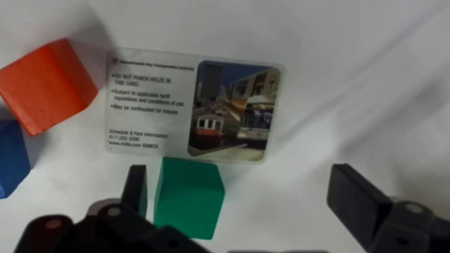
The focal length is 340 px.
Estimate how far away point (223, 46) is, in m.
0.159
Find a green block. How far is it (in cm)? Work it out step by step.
Pixel: (190, 191)
Edge pixels: (156, 192), (221, 204)
Size in pixels = sqrt((221 - 156)**2 + (204 - 192)**2) = 66 px
Physical size ~ 3.1 cm
Distance = focal length * physical size / size in pixels = 340 * 3.1 / 66 = 16.0 cm
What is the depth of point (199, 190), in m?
0.156
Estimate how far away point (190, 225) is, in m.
0.161
